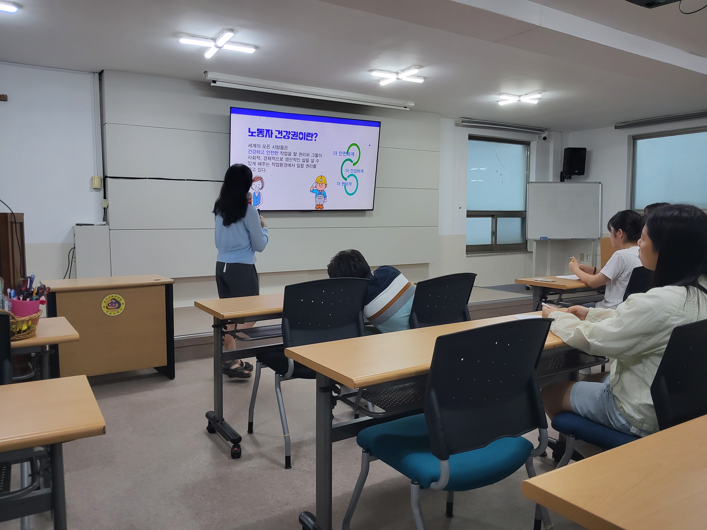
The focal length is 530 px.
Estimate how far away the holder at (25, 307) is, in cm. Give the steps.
Edge pixels: (9, 301), (45, 302)
Real size ≈ 15.0 cm
Size in pixels = √((45 − 9)² + (302 − 301)²) = 36 px
Depth = focal length × real size / size in pixels = 530 × 15.0 / 36 = 220.8 cm
